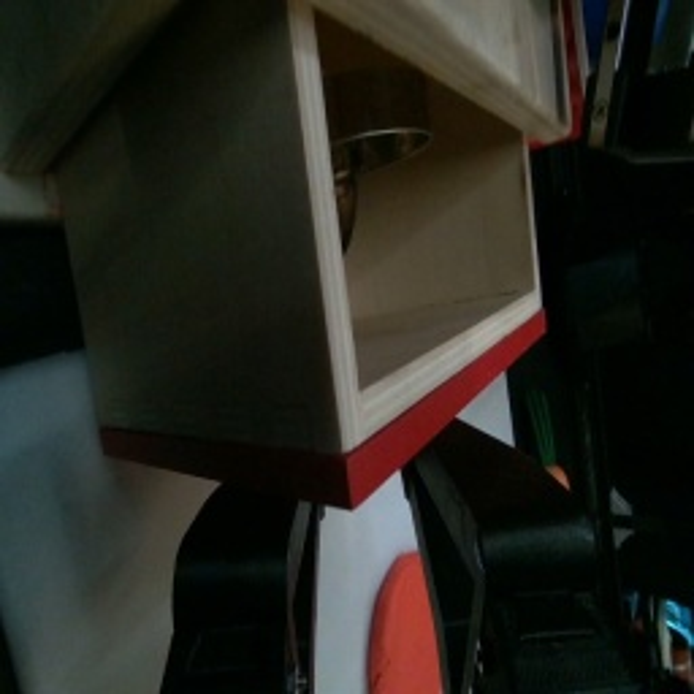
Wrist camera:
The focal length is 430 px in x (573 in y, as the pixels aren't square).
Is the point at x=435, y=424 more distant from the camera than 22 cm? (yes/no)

No.

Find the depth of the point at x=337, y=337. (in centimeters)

6 cm.

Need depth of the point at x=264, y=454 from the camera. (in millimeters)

77 mm.

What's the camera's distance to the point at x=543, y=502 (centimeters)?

8 cm.

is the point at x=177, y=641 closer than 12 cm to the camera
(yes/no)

Yes.

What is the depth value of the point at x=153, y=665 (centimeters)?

13 cm.

